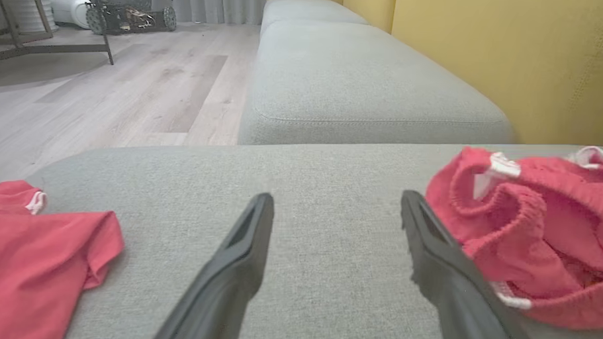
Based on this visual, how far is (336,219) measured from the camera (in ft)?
0.919

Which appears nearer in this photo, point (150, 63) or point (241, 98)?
point (241, 98)

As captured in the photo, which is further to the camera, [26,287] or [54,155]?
[54,155]

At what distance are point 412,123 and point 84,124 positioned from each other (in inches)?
49.74

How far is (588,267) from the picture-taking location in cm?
18.0

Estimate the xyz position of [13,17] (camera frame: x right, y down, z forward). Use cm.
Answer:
(-206.6, -109.3, 243.5)

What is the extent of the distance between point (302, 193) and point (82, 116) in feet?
4.615

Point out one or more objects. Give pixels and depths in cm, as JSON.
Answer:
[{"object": "garment", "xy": [573, 239], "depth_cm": 18.7}]

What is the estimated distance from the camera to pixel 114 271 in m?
0.240

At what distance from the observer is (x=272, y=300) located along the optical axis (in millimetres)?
214

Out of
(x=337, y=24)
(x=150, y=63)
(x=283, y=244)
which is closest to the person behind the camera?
(x=283, y=244)

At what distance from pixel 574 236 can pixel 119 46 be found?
9.435 feet

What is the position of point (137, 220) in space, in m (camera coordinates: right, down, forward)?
(-0.139, 0.044, 0.288)

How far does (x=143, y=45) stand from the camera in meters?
2.505

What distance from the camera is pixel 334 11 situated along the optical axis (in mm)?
1842

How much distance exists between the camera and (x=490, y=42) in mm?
758

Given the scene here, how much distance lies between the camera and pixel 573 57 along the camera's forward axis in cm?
53.6

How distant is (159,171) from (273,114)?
28.0 centimetres
